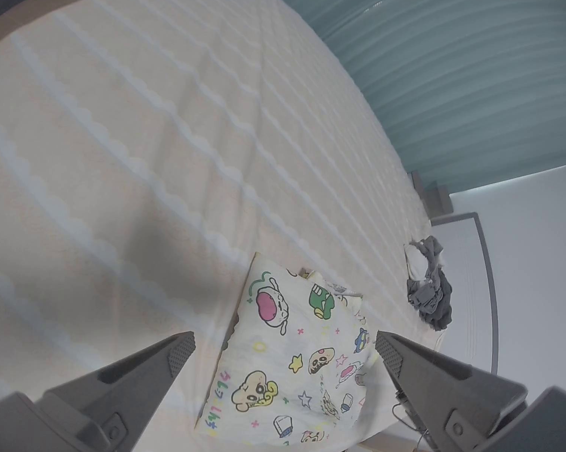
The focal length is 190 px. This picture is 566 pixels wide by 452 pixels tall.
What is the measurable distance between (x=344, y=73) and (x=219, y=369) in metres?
1.208

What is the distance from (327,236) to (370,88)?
1.327m

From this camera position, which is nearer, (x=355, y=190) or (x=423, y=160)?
(x=355, y=190)

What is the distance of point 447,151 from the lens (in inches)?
47.97

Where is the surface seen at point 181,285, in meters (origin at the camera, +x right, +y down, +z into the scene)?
(-0.094, 0.054, 0.160)

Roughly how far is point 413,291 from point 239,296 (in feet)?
2.411

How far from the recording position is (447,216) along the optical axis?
1415mm

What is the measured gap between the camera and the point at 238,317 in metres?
0.187

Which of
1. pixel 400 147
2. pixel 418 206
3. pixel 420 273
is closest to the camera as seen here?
pixel 420 273

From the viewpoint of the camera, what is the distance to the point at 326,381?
230mm

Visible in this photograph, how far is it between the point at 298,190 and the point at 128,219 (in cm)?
24.0

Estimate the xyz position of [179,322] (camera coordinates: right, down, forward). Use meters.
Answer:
(-0.094, 0.086, 0.148)

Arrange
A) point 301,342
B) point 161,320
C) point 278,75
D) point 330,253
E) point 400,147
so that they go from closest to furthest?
point 161,320 < point 301,342 < point 330,253 < point 278,75 < point 400,147

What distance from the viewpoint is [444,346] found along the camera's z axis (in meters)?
0.869

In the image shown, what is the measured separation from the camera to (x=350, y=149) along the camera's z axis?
0.533 meters

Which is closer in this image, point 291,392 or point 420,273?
point 291,392

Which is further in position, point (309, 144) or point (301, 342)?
point (309, 144)

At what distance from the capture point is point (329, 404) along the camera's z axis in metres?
0.202

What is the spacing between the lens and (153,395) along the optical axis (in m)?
0.049

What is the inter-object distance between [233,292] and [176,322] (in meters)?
0.066

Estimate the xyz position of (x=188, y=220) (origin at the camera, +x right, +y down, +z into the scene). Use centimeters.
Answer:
(-9.4, -0.7, 18.1)

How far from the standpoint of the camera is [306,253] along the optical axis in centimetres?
29.1

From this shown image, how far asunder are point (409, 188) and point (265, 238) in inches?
48.26
